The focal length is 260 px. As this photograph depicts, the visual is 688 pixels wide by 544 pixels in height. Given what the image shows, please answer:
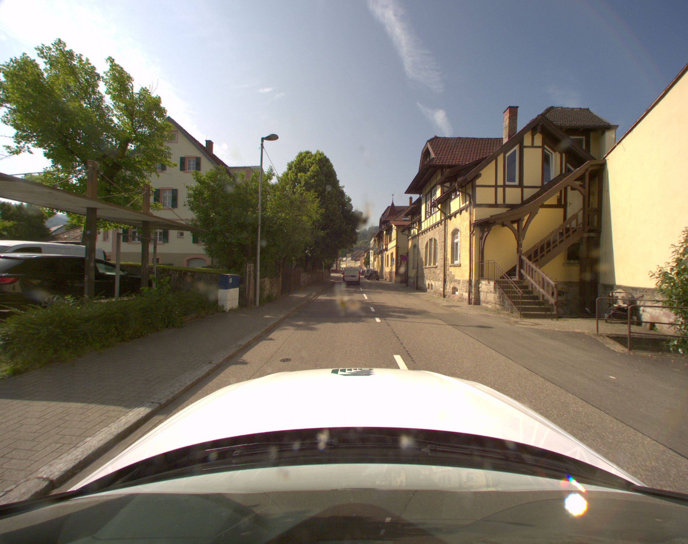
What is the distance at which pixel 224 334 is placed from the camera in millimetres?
5634

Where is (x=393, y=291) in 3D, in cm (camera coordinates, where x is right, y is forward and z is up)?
(322, 1853, -150)

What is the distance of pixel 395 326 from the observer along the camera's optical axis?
694cm

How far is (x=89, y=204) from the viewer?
565 cm

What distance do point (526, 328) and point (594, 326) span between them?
2247mm

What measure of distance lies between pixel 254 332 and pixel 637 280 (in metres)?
11.3

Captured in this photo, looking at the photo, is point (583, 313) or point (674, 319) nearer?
point (674, 319)

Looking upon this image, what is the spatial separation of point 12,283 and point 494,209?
1550 centimetres

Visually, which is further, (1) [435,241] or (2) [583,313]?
(1) [435,241]

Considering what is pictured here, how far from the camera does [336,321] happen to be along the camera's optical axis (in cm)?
756

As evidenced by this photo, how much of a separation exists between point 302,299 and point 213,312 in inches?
201

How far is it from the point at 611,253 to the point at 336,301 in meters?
11.0

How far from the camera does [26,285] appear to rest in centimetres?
554

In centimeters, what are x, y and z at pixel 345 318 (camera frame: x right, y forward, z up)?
(-11, 802, -147)

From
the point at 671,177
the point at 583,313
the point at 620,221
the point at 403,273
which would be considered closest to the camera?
the point at 671,177

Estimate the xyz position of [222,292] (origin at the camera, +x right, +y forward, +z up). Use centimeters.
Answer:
(-410, 836, -71)

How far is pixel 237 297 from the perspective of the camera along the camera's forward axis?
9.02 m

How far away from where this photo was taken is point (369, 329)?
260 inches

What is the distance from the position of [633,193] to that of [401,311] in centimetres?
828

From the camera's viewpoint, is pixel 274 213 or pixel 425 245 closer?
pixel 274 213

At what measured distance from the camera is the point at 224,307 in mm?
8376

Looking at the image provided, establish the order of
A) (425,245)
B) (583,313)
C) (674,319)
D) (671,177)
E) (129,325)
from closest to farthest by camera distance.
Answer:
(129,325) → (674,319) → (671,177) → (583,313) → (425,245)

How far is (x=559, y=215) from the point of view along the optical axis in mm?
11783
